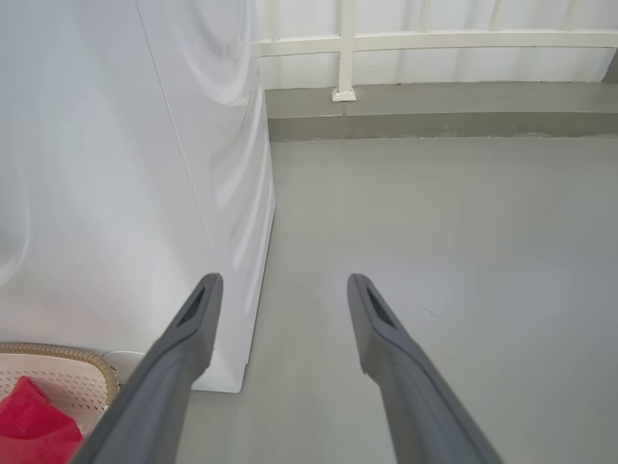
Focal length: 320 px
Relative to the camera, point (342,344) sits at a depth of 46.9 centimeters.
In the real scene, point (72,24) and point (503,225) are separated by 71.2 centimeters, point to point.
The estimated depth of point (72,24) from the camera is 11.3 centimeters.
In the comparison between point (290,85) and point (514,219), the closer to the camera is point (514,219).
